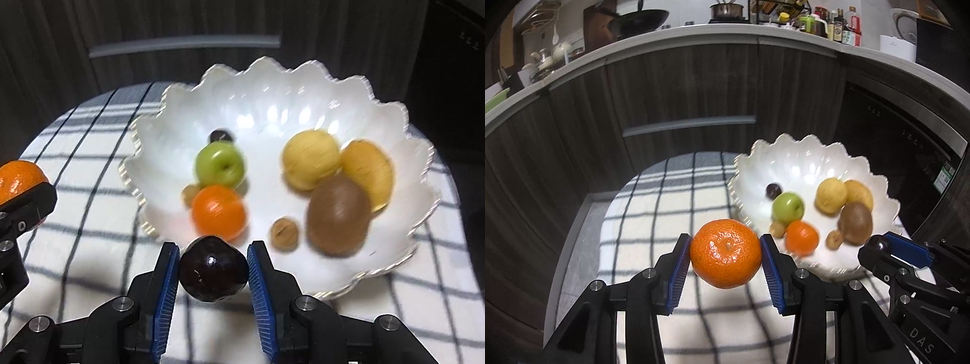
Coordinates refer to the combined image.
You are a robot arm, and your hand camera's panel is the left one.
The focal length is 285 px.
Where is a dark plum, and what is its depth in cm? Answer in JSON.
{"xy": [213, 268], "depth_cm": 11.0}
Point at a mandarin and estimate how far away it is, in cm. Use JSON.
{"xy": [14, 183], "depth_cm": 13.0}
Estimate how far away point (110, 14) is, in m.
0.69
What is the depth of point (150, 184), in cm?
24.8
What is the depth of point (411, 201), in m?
0.20
